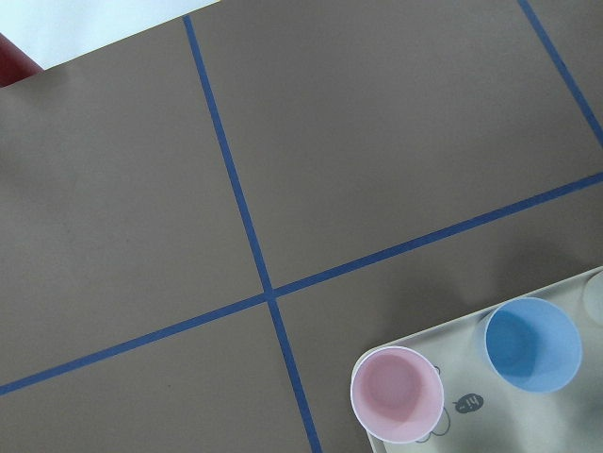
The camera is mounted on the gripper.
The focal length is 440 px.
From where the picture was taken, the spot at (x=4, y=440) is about 48.8cm away.
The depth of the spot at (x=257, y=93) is 55.1cm.
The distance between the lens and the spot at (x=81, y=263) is 52.8cm.
